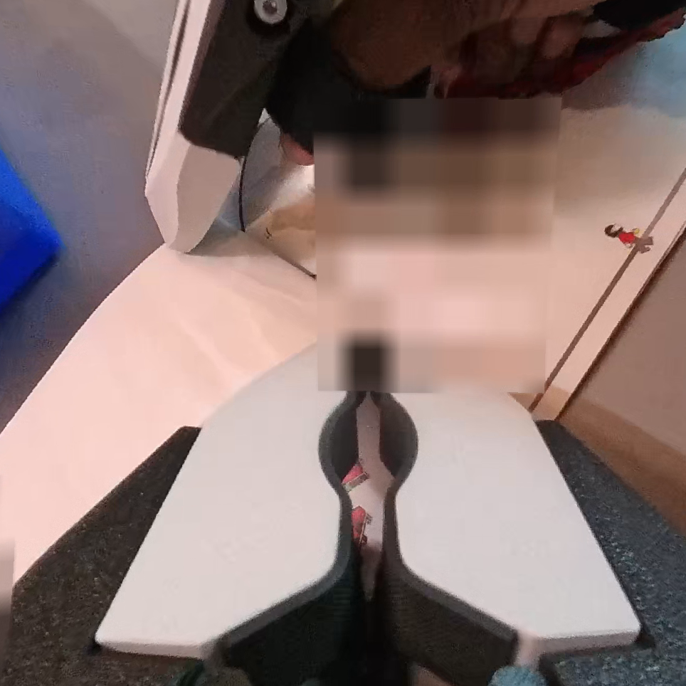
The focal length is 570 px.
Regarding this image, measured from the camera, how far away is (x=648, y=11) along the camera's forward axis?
5.28 inches

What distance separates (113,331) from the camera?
0.186 metres

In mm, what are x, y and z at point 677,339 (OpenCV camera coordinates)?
(76, 0, 126)

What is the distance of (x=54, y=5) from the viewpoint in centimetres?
26.9

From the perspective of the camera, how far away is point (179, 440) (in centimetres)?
9.4

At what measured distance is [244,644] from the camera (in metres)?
0.063

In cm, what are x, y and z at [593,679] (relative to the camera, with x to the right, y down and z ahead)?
(2.6, 3.6, 5.7)

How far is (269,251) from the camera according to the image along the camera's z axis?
0.574 feet

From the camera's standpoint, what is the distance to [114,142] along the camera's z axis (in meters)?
0.223

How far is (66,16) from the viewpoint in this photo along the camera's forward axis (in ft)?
0.861

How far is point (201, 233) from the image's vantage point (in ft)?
0.523
